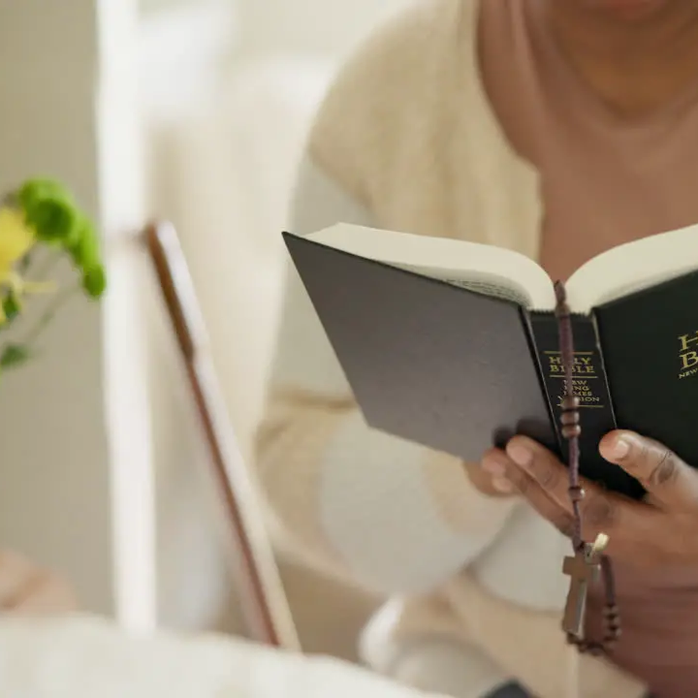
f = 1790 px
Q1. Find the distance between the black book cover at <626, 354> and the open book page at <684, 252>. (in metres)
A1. 0.052

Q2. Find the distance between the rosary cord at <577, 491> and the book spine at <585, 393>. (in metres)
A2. 0.054

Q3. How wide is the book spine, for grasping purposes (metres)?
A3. 0.028

